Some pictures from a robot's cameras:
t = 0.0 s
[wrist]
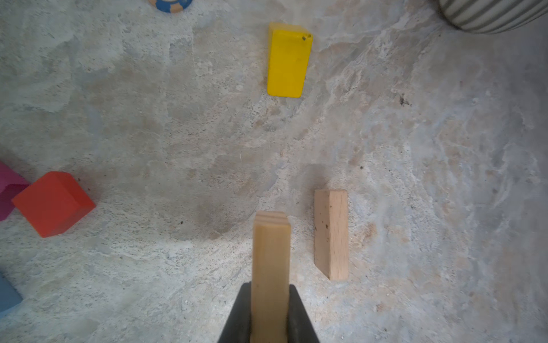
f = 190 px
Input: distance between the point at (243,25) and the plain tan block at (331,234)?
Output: Just about 6.8 inches.
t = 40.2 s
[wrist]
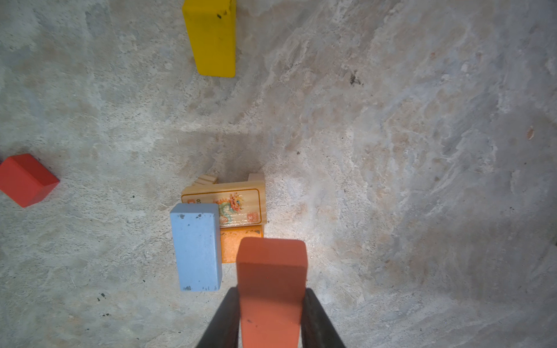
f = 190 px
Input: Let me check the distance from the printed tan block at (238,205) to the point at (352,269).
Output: Roughly 6.2 inches.
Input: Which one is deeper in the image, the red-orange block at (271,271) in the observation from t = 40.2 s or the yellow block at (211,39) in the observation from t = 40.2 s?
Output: Farther: the yellow block
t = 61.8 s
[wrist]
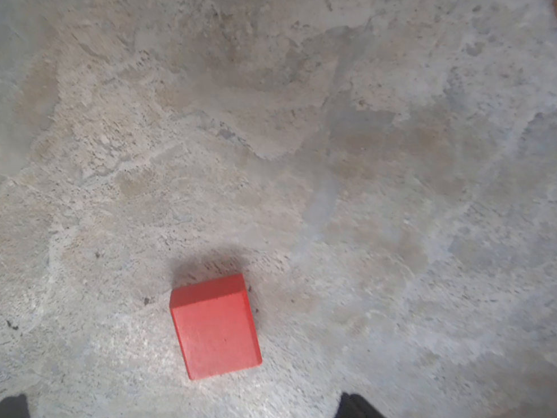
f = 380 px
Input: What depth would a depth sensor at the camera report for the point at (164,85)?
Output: The camera is 5.2 inches from the point at (164,85).
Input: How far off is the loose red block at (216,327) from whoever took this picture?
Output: Maybe 5.6 inches.
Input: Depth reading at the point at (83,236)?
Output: About 5.4 inches.
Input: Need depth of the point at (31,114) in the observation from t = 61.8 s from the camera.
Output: About 4.8 inches.
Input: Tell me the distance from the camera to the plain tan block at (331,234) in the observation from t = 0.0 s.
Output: Somewhere near 5.3 inches.
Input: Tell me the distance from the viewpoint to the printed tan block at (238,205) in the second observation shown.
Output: 5.6 inches or so.
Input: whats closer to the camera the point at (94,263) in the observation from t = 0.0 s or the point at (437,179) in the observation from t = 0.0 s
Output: The point at (94,263) in the observation from t = 0.0 s is nearer.
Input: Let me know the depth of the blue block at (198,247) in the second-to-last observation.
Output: Close to 5.2 inches.
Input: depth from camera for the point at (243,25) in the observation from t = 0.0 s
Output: Maybe 6.3 inches.
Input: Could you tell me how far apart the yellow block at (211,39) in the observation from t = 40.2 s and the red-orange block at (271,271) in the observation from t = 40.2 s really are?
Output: Around 5.6 inches.
